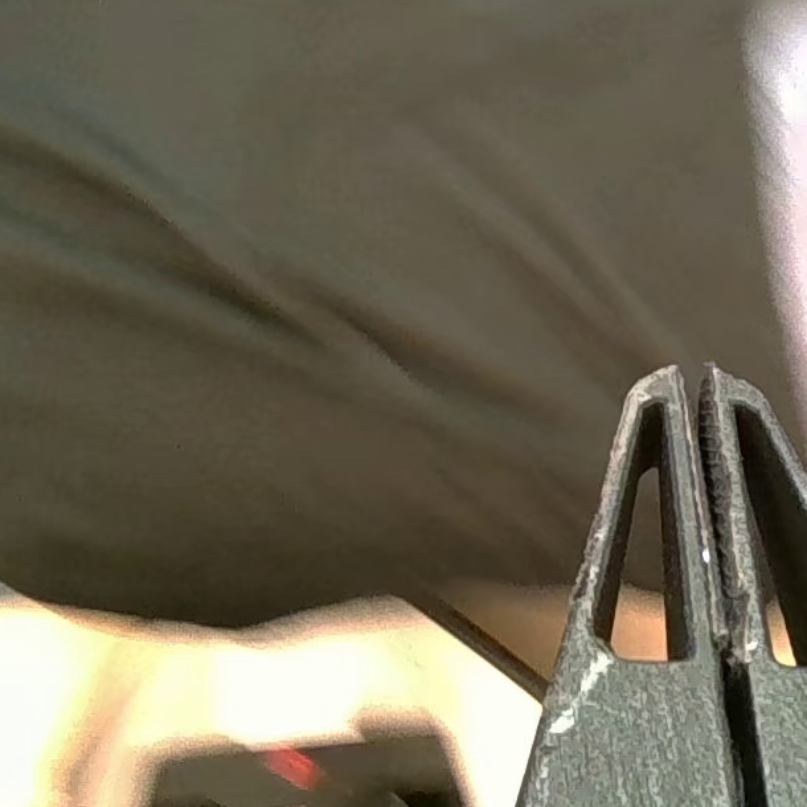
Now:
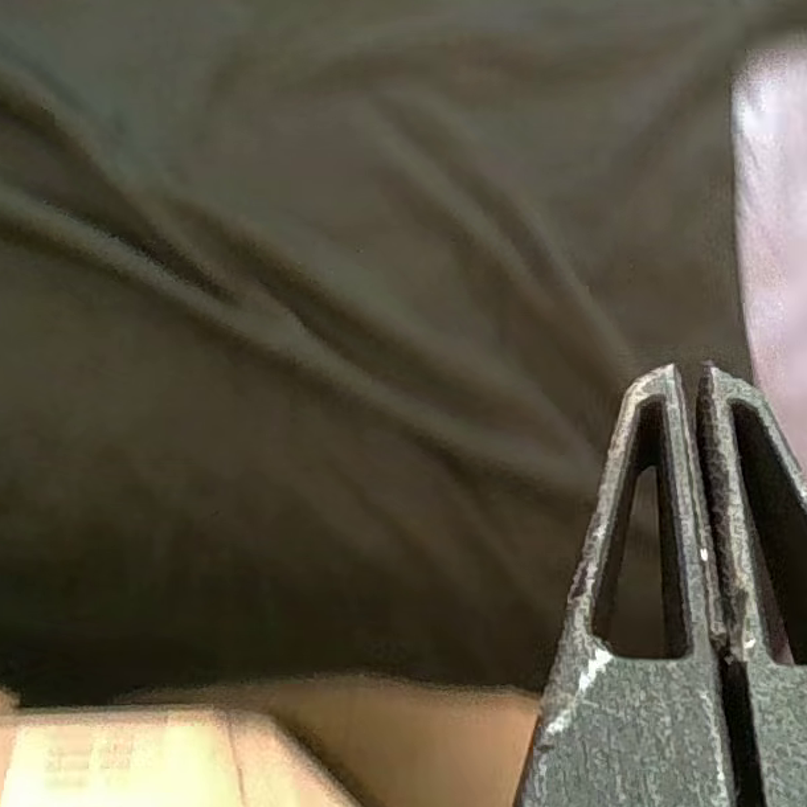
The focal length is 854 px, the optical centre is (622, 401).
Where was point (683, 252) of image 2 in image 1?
[713, 228]
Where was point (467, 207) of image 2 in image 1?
[508, 209]
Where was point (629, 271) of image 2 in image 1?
[664, 255]
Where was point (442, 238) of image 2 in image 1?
[490, 244]
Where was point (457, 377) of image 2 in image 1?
[524, 377]
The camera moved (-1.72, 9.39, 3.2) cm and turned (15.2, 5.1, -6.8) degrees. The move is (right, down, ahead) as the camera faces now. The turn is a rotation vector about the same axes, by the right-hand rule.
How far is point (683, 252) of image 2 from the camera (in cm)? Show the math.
Same point in image 1: (713, 228)
Lens distortion: small
With the camera's turn undone = (713, 228) rotated by (-15.2, -5.1, 6.8) degrees = (642, 464)
Shift in y = 464 - 252 = 212 px
Pixels from centre = 464 - 401 = 63 px
Depth = (focal length * move down - pixels from centre * move ahead) / shift = (854 * 9.39 - 63 * 3.2) / 212 = (8019.06 - 201.6) / 212 = 7817.46 / 212 = 36.9 cm
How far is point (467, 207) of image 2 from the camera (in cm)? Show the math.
Same point in image 1: (508, 209)
Lens distortion: small
With the camera's turn undone = (508, 209) rotated by (-15.2, -5.1, 6.8) degrees = (443, 421)
Shift in y = 421 - 207 = 214 px
Pixels from centre = 421 - 401 = 20 px
Depth = (focal length * move down - pixels from centre * move ahead) / shift = (854 * 9.39 - 20 * 3.2) / 214 = (8019.06 - 64) / 214 = 7955.06 / 214 = 37.2 cm
